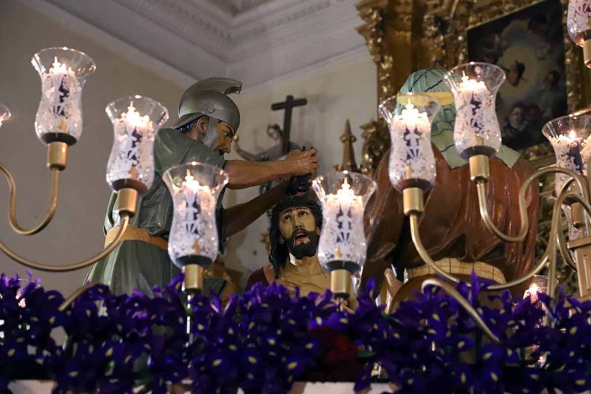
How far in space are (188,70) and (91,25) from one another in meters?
0.99

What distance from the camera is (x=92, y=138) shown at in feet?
24.8

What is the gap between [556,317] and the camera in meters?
2.69

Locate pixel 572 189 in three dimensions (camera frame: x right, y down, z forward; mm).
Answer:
(926, -24, 3523)

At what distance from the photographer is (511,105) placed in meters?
6.81

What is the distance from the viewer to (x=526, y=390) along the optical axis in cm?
252

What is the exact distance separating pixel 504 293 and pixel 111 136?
5263mm

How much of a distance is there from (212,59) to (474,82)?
590 centimetres

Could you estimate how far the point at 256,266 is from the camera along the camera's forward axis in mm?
7969

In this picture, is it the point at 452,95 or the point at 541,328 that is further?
the point at 452,95

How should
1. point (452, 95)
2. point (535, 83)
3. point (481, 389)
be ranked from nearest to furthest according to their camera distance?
point (481, 389) < point (452, 95) < point (535, 83)

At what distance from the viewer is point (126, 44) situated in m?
8.02

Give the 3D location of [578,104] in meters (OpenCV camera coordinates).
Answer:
(1.73, -0.57, 6.42)

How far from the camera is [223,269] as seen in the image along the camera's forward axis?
25.0ft

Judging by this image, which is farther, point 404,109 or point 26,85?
point 26,85

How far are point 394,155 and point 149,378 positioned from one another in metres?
0.90

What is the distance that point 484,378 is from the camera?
2.47m

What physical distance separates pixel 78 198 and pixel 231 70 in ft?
6.75

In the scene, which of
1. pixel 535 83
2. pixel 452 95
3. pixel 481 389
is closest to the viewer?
pixel 481 389

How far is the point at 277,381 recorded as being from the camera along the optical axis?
253cm

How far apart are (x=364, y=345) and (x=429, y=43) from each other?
4877mm

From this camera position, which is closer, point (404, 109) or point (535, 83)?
point (404, 109)

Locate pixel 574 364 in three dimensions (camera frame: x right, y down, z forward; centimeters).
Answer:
(68, 41, 255)
